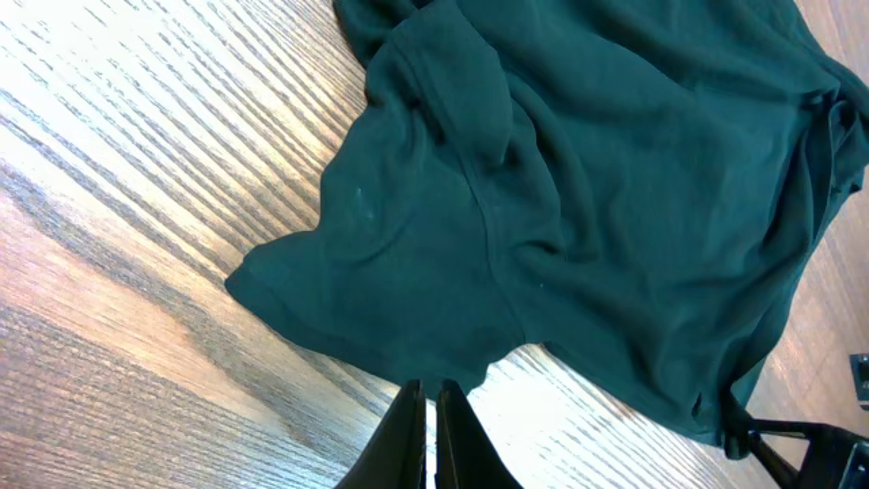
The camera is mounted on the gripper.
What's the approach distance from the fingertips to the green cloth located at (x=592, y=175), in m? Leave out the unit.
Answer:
0.202
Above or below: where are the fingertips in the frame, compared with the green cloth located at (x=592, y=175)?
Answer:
below
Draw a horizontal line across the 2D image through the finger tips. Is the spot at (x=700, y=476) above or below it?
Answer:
below
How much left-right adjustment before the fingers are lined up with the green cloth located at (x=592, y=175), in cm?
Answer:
right 10.1
